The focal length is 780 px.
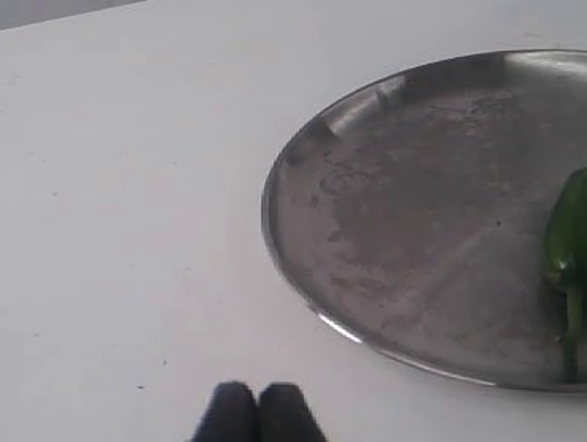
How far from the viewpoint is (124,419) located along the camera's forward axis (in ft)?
1.006

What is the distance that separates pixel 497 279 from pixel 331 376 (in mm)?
87

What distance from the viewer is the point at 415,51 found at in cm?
55.2

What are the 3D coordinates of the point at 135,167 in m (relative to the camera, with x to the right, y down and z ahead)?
(-0.096, -0.033, 0.467)

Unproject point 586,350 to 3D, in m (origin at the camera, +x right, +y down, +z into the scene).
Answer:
(0.111, 0.050, 0.307)

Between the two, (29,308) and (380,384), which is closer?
(380,384)

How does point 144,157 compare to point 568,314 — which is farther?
point 144,157

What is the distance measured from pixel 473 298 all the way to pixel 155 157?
22.3 cm

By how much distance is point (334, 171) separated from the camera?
423 millimetres

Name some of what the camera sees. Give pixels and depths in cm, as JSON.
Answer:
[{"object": "plate", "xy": [407, 235], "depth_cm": 37.5}, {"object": "vegetable", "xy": [579, 235], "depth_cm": 32.5}]

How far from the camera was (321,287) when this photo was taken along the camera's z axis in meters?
0.351

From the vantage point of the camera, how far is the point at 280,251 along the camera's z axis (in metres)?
0.367

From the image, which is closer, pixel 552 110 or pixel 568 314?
pixel 568 314

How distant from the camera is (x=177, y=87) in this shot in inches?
21.69

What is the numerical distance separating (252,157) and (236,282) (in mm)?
114

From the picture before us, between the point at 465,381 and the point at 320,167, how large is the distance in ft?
0.550

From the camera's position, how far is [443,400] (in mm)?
298

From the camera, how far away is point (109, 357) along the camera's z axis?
1.101ft
